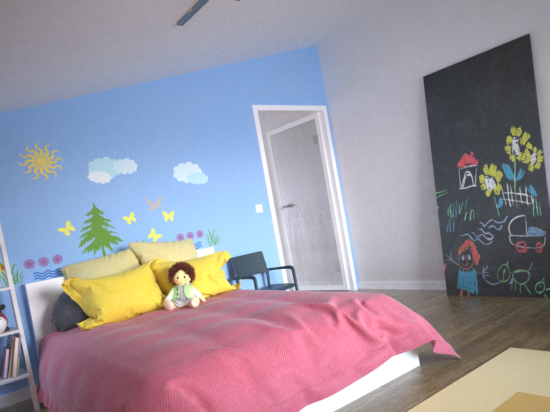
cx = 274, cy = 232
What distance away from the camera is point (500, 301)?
12.3 ft

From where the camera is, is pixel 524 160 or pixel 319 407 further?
pixel 524 160

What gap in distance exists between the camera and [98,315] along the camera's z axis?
307 cm

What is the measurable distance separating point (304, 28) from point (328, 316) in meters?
3.02

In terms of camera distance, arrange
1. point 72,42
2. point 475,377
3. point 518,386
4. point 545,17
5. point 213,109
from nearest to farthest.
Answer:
point 518,386
point 475,377
point 72,42
point 545,17
point 213,109

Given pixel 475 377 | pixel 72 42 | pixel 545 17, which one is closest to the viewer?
pixel 475 377

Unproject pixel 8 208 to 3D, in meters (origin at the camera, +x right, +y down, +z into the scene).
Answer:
(-1.91, -0.17, 3.41)

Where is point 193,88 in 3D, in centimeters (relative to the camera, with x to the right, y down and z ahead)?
(-75, -133, 440)

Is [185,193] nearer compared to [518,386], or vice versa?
[518,386]

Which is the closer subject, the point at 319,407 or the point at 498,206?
the point at 319,407

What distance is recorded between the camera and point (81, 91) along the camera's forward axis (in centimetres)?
366

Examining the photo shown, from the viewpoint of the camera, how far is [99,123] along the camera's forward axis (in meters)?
3.85

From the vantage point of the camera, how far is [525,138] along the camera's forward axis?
3.69 meters

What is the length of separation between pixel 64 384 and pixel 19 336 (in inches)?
29.9

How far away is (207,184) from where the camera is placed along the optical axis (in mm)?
4403

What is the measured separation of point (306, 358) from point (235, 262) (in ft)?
7.66

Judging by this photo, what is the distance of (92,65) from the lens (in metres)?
3.14

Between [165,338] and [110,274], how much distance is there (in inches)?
50.2

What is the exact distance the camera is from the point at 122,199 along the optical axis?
391cm

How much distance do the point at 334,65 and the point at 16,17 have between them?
375 cm

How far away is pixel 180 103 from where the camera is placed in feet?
14.1

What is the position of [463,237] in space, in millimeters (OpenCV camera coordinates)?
(1646, 46, 4159)

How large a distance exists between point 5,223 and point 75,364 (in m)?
1.44
